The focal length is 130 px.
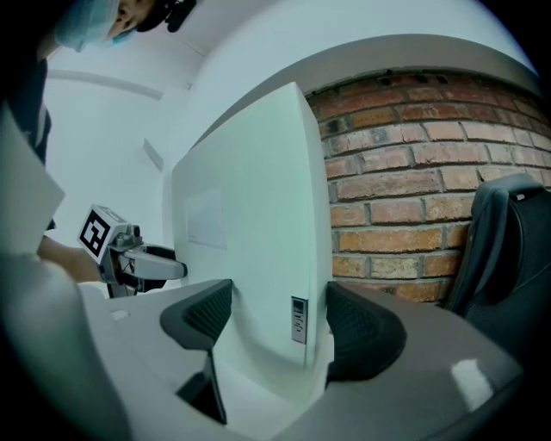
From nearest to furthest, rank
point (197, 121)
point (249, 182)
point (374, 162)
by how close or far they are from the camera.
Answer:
point (249, 182) < point (374, 162) < point (197, 121)

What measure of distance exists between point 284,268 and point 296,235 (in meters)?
0.021

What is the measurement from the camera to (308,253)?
0.067 meters

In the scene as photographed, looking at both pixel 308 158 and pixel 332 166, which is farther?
pixel 332 166

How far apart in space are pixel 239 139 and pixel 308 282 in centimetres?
11.1

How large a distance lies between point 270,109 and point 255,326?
0.542 ft

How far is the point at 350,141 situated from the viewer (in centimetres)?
25.9

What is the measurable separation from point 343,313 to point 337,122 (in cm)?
38.5

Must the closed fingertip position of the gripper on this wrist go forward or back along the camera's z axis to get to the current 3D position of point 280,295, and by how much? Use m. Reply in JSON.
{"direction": "back", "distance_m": 0.033}

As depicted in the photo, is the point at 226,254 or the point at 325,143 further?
the point at 325,143

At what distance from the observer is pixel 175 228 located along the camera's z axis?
0.467 feet

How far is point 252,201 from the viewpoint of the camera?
0.086 meters

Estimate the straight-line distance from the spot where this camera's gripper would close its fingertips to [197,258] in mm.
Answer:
76

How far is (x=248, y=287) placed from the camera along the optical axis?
0.284 ft

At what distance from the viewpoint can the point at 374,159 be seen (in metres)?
0.233

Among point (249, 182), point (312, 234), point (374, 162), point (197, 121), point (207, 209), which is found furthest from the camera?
point (197, 121)

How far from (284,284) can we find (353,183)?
27.7 cm

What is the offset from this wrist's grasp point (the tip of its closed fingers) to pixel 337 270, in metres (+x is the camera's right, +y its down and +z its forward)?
(0.146, 0.070, 0.173)

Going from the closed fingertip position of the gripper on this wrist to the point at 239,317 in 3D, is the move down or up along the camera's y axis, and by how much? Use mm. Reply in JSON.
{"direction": "down", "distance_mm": 29}

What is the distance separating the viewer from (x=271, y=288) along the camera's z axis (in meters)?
0.077

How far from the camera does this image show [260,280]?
0.267 feet

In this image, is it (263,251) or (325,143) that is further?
(325,143)

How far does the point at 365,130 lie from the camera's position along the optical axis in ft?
0.775

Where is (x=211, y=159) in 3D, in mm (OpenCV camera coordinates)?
(-61, -54, 106)

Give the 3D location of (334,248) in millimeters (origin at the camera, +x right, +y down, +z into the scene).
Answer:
(132, 69, 285)

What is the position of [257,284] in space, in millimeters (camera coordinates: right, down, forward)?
(-14, 45, 82)

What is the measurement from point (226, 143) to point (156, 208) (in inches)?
33.27
